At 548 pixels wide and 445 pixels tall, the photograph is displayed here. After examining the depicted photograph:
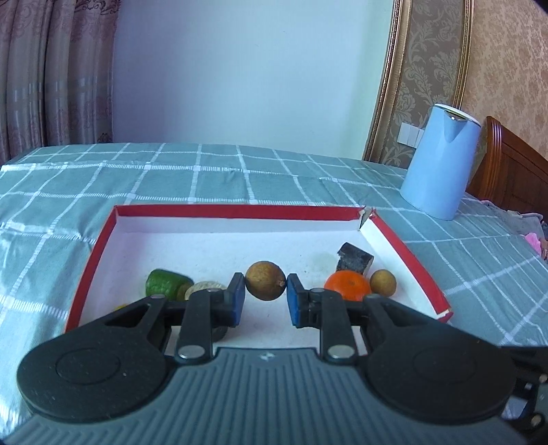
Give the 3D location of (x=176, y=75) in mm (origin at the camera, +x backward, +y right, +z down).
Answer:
(-957, -399, -627)

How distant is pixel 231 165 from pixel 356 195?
24.5cm

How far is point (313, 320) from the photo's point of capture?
0.098 m

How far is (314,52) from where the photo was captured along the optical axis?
880 millimetres

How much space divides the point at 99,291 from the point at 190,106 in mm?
1036

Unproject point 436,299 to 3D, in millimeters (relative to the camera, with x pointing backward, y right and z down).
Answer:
(-207, 171, 84)

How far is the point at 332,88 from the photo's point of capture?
94.9 centimetres

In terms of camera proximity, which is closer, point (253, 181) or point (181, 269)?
point (181, 269)

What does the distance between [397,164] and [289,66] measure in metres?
0.618

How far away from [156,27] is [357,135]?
104.1cm

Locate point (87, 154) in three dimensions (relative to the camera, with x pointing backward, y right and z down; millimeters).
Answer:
(-443, -388, -136)

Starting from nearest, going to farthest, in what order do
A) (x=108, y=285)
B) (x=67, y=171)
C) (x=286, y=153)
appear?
1. (x=108, y=285)
2. (x=67, y=171)
3. (x=286, y=153)

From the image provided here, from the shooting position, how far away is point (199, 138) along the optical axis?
110.4cm

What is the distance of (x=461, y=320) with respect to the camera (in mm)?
213

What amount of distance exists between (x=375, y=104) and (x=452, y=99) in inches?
15.50

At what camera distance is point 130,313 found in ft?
0.259

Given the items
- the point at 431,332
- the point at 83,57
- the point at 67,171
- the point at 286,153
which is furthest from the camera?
the point at 83,57

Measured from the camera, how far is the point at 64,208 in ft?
0.888

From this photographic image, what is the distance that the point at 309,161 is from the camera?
59.4 centimetres

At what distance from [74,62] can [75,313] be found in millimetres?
1146

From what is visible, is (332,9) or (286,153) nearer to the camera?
(286,153)

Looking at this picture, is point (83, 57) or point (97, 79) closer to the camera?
point (83, 57)

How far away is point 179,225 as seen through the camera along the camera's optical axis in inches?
10.70
